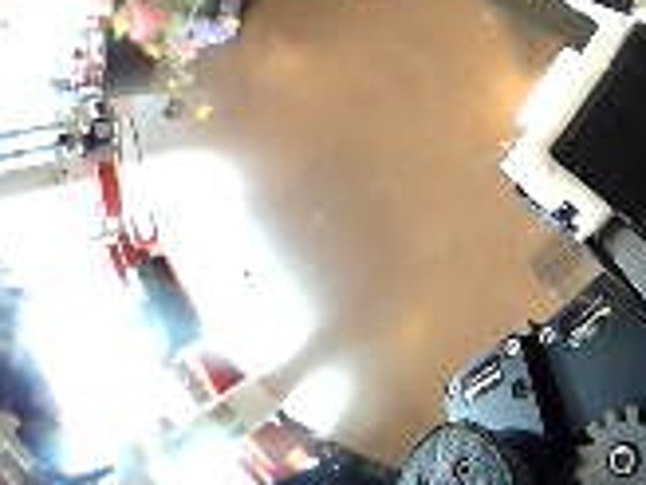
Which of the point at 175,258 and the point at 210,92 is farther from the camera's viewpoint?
the point at 175,258

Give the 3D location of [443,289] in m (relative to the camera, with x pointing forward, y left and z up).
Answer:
(0.169, -0.069, -0.030)

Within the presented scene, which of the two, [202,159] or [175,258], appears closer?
[202,159]

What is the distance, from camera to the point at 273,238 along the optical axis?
280 millimetres

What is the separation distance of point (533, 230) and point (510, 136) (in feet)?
0.156

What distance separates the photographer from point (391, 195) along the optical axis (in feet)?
0.556

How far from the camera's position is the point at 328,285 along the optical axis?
0.809 ft

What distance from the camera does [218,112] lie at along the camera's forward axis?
0.280 meters

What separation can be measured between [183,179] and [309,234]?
0.857ft

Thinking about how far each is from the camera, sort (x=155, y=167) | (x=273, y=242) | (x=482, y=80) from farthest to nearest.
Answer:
(x=155, y=167), (x=273, y=242), (x=482, y=80)

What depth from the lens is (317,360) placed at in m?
0.315

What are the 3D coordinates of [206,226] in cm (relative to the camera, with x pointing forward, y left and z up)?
(39.2, 15.0, 1.5)

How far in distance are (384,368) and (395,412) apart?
0.058m

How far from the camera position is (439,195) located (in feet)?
0.483

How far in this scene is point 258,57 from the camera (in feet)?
0.692

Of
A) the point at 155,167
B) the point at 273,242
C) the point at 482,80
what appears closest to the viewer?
the point at 482,80

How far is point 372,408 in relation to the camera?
0.284m

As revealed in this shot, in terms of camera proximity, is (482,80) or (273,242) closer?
(482,80)

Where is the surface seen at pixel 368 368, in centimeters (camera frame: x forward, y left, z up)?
(25.7, -3.3, -11.0)

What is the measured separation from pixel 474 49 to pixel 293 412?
19.52 inches

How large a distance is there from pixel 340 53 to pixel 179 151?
31.4 centimetres

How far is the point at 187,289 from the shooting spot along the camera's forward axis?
23.73 inches

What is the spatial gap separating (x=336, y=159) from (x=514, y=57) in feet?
0.408
